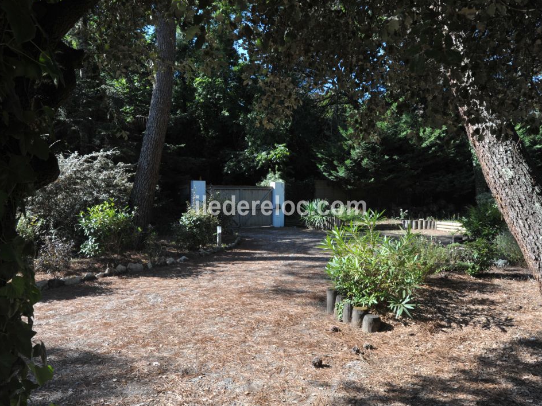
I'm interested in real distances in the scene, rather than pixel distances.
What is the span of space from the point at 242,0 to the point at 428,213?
19262mm

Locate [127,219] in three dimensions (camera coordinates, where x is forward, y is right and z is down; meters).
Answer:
(7.65, -2.73, 0.32)

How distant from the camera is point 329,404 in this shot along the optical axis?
268 cm

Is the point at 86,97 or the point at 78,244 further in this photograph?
the point at 86,97

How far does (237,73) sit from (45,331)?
15.3 meters

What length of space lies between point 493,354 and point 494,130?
197cm

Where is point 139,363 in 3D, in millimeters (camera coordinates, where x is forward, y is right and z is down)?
(3278, -1074, 1315)

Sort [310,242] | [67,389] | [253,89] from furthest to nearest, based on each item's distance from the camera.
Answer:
[253,89], [310,242], [67,389]

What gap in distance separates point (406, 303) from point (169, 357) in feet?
8.62

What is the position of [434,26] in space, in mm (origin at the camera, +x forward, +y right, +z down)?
(1869, 775, -836)

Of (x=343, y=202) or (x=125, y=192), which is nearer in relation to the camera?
(x=125, y=192)

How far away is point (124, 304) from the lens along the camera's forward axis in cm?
506

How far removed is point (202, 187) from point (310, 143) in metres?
7.84

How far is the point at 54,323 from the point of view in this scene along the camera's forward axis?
14.1ft

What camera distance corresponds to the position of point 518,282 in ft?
19.4

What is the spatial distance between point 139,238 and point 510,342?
22.4 feet

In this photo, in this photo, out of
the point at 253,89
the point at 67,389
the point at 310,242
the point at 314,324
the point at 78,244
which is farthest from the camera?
the point at 253,89

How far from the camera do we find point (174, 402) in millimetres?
2688

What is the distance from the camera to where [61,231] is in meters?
7.61

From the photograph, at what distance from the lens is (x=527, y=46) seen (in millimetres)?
3336

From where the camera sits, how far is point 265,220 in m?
16.2

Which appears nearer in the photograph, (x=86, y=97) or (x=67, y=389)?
(x=67, y=389)

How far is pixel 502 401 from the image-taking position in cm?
267
